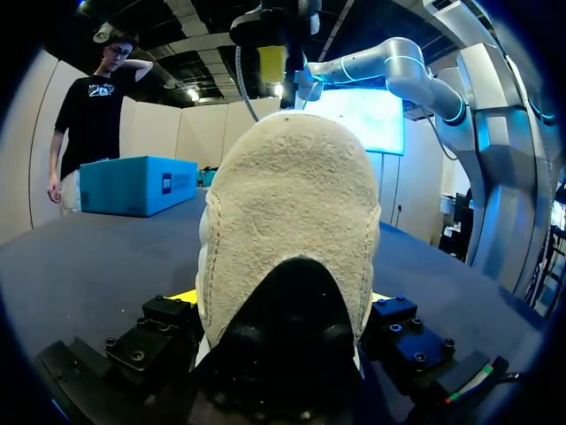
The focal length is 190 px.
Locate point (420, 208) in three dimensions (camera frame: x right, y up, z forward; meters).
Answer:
(1.960, 0.115, 2.101)

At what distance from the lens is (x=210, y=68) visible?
122.57 inches

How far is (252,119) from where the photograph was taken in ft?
7.21

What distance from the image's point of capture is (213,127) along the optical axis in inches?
91.00

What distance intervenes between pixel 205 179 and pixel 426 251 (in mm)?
1874

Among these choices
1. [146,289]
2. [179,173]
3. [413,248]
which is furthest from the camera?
[179,173]

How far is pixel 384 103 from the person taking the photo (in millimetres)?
1273

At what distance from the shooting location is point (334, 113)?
1.59 meters

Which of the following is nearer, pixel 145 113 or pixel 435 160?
pixel 145 113

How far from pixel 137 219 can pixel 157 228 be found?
0.347ft

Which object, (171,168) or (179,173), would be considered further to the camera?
(179,173)

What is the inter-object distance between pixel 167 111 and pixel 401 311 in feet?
10.17

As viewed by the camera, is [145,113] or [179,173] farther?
[145,113]

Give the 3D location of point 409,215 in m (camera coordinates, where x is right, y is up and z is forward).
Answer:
(1.770, 0.015, 2.136)

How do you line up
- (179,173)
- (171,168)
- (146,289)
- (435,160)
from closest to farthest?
(146,289), (171,168), (179,173), (435,160)

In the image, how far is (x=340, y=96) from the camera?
1.50m

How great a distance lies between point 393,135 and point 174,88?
5148 mm

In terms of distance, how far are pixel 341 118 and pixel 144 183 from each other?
1747mm

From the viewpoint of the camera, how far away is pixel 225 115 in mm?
2259

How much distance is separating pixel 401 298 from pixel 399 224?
2.60 meters

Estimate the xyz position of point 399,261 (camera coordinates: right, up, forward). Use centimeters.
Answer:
(18.2, -6.9, 24.1)

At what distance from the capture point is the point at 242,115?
2212 mm

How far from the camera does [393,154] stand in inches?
53.22
